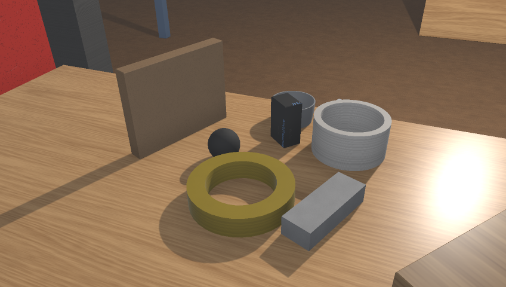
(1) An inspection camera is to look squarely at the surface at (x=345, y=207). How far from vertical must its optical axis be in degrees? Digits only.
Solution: 89
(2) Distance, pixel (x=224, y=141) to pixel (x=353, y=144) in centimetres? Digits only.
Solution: 15
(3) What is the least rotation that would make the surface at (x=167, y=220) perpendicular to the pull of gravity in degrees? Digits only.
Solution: 0
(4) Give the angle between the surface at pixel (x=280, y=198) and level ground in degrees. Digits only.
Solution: 0
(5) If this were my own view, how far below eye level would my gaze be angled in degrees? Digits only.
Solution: 32
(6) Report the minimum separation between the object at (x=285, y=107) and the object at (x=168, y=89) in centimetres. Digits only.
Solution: 8
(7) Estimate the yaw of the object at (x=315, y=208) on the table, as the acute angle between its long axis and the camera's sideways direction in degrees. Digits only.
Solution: 47
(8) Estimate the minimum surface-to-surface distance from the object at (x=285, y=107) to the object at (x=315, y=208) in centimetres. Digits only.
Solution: 10
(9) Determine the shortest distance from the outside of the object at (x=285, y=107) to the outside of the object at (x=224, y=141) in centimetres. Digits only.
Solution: 6
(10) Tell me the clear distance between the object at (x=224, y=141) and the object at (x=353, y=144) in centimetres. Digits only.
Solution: 9
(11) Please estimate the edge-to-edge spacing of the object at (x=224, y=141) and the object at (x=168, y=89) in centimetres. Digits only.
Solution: 5
